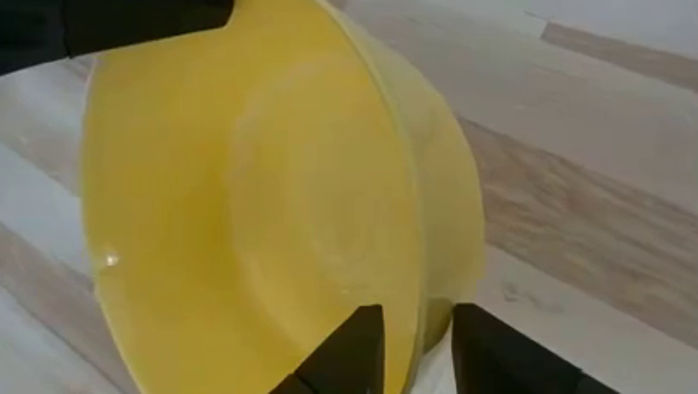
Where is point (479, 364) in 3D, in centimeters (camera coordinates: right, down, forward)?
(2.1, 2.6, 8.4)

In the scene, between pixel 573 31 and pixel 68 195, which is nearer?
pixel 573 31

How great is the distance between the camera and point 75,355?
1.061 feet

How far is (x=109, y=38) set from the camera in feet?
0.399

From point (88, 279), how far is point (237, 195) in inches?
7.99

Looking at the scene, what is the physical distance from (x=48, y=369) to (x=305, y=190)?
262 mm

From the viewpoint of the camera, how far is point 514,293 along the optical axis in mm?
225

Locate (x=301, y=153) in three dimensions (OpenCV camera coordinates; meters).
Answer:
(-0.013, -0.012, 0.160)

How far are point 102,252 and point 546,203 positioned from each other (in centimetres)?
16.9

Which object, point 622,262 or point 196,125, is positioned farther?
point 622,262

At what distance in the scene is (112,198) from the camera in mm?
159

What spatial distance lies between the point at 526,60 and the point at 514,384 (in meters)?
0.200

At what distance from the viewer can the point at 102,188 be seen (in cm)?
15.7

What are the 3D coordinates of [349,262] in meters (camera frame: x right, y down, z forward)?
(0.000, 0.019, 0.155)

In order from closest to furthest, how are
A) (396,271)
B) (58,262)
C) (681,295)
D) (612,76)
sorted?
1. (396,271)
2. (681,295)
3. (612,76)
4. (58,262)

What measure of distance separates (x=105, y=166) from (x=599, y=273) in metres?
0.182

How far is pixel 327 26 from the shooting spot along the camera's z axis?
13.7 cm

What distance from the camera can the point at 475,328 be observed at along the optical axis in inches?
3.57

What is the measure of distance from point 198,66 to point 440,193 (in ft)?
0.268

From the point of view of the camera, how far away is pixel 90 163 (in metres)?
0.154

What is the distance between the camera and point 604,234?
0.706 ft

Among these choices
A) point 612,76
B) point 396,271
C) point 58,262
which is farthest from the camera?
point 58,262
